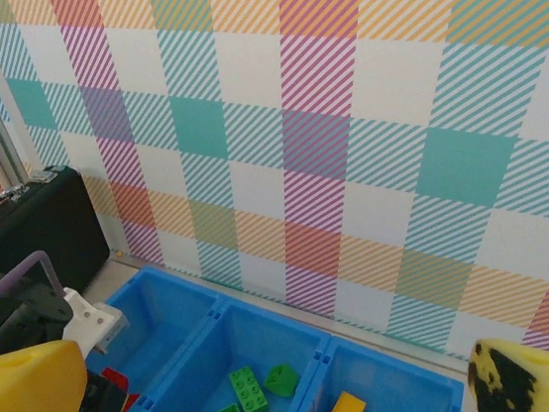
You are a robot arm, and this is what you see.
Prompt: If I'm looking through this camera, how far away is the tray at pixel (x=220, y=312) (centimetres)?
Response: 51.9 centimeters.

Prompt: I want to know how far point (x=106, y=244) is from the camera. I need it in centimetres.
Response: Close to 75.7 centimeters.

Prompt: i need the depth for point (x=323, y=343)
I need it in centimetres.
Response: I'd say 47.2 centimeters.

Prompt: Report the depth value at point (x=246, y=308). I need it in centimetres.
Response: Estimated at 51.9 centimeters.

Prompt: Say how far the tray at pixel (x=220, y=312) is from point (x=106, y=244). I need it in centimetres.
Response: approx 35.7 centimeters

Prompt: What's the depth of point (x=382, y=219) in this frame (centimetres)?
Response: Looks like 52.1 centimeters.

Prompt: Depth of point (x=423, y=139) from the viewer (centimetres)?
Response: Maybe 44.2 centimeters.

